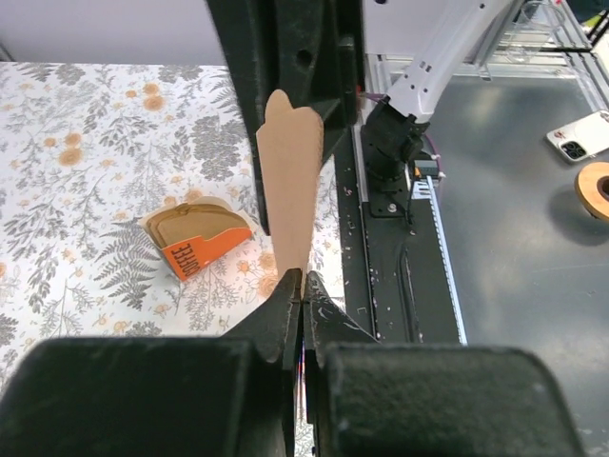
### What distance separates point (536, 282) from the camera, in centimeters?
57.9 cm

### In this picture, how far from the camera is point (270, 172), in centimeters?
16.8 cm

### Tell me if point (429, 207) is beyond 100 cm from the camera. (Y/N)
N

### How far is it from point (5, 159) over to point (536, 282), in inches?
36.1 in

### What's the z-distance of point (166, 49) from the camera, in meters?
0.776 m

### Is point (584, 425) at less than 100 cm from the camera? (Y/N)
Y

